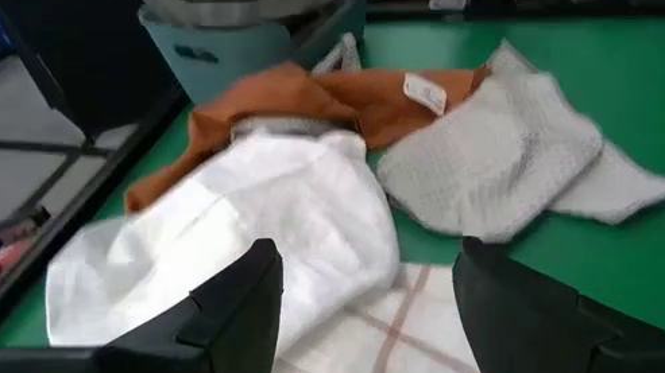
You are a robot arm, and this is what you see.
what depth is point column 283, row 152 at

Maybe 33.2 cm.

Looking at this photo, what's the depth of point column 475, row 217?

The camera is 33.2 cm from point column 475, row 217.

Tell me the distance from the viewpoint to point column 281, row 92.

36.7 cm or so.

What's the distance from my viewpoint to point column 78, row 72?

188.4 cm.

In terms of depth, which comes first from the camera: point column 111, row 311 or point column 615, row 264?

That's point column 111, row 311.

Along the viewing direction, how far away is point column 278, row 365?

Estimated at 23.1 cm.

